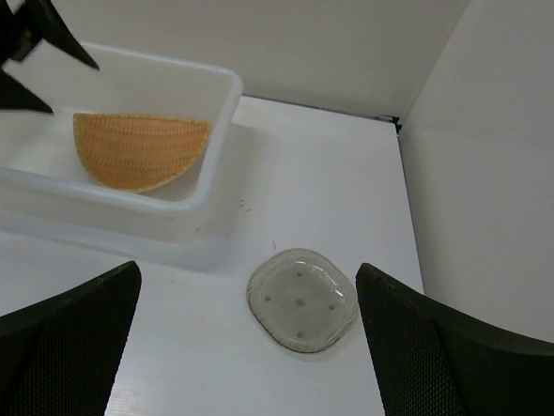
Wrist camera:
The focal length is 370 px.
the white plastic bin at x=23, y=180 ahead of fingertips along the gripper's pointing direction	0.227 meters
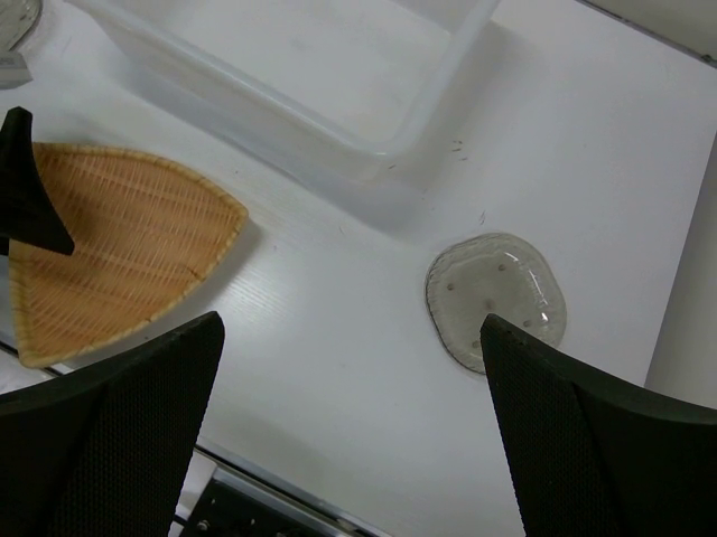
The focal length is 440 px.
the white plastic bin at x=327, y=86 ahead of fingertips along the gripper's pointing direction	0.414 meters
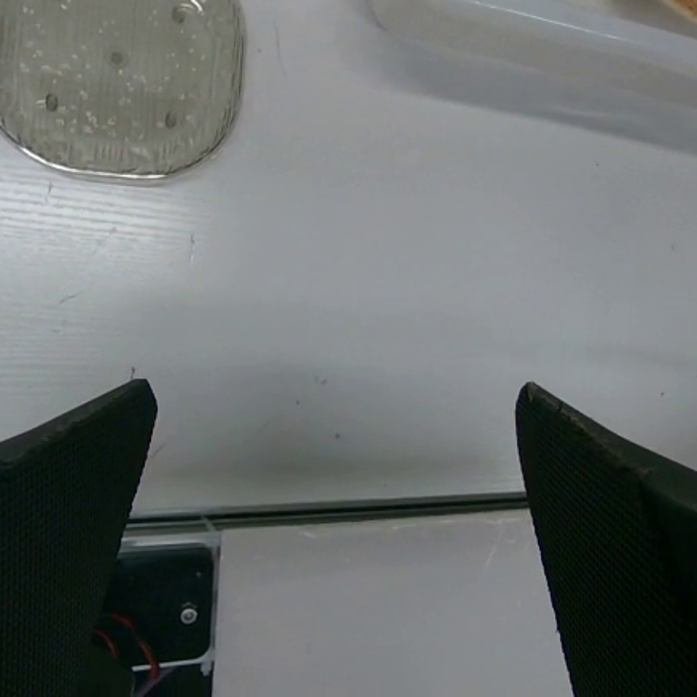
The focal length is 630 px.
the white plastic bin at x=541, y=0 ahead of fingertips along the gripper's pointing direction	0.236 meters
